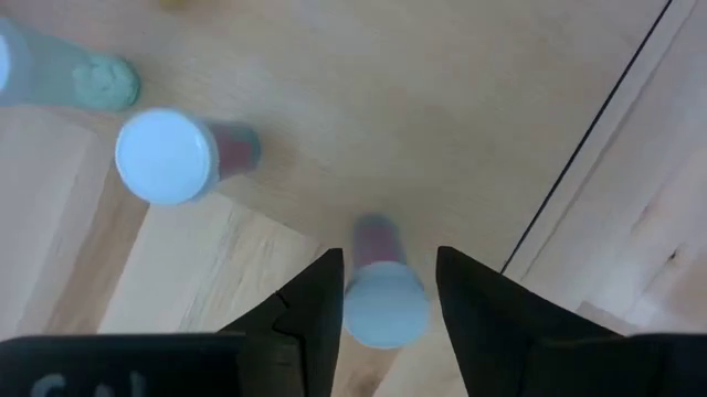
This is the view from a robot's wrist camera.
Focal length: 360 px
[request] how about the small white-capped bottle at 55,73, up or down from the gripper axis in the gripper cam? Format: JSON
[reply] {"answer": "up"}
[request] Where does the small white-capped bottle at 55,73 sit laterally compared with the fingertips (m)? Format: JSON Use signs: + is right.
[reply] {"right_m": -0.091}
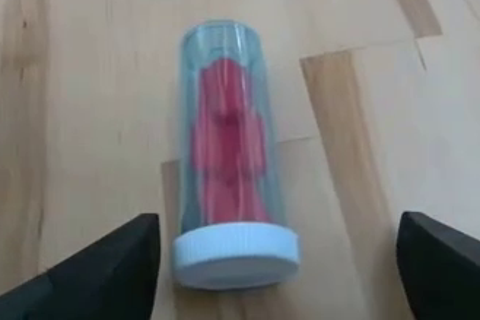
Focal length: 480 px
[request] Where does the white cap sit laterally compared with the fingertips (m)? Format: JSON Count right as positive.
[reply] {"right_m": -0.010}
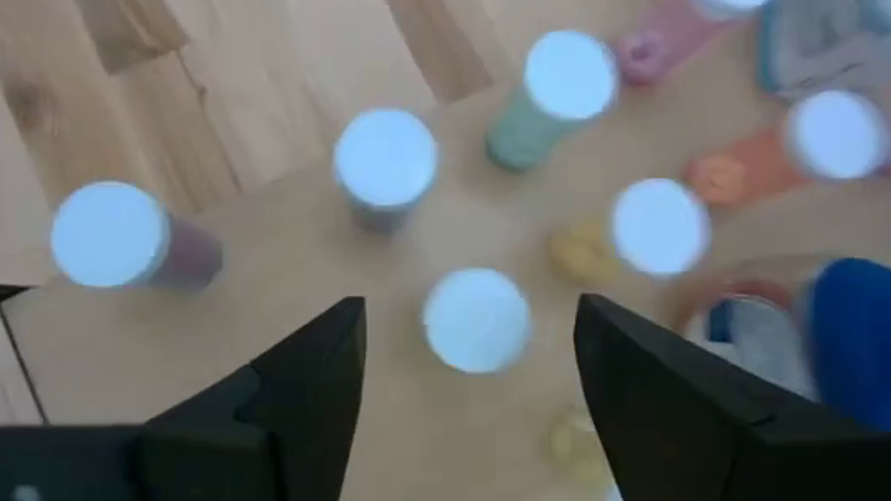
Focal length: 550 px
[request] Where does the wide white cap at 660,223 sit laterally compared with the fingertips (m)? Format: JSON Positive means right.
[reply] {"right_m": 0.051}
